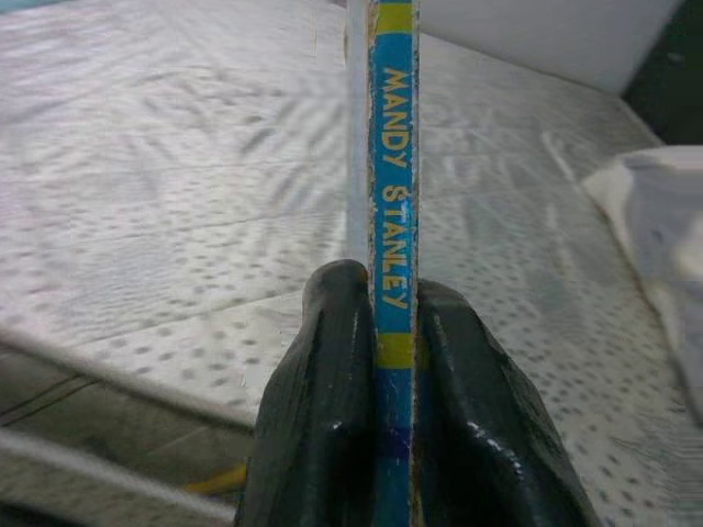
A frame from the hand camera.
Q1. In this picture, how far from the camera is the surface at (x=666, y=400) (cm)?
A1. 42.6

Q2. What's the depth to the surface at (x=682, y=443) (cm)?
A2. 38.8

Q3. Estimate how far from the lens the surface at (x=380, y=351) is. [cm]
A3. 7.0

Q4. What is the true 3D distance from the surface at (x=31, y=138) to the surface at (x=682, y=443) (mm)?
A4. 691

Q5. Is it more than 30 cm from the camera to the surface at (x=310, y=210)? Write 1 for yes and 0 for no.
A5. 1

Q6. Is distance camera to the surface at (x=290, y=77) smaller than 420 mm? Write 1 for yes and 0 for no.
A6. 0

